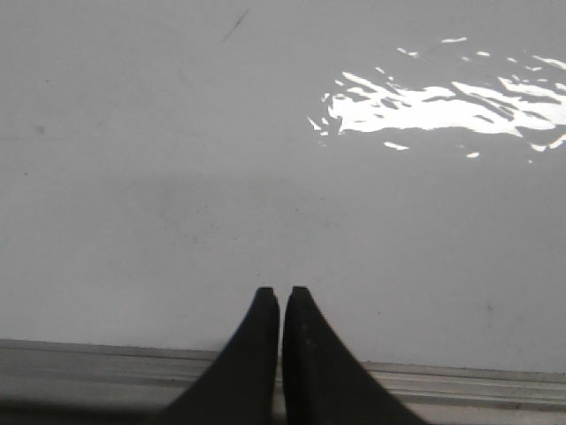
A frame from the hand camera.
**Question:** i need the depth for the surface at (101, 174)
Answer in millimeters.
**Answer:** ~168 mm.

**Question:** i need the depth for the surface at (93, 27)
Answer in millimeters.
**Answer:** ~182 mm.

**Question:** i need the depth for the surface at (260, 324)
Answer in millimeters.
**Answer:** ~91 mm.

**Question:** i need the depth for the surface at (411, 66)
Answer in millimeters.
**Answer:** ~174 mm.

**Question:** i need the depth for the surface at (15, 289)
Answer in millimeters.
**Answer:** ~159 mm.

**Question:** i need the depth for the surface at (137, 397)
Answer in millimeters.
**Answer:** ~141 mm.

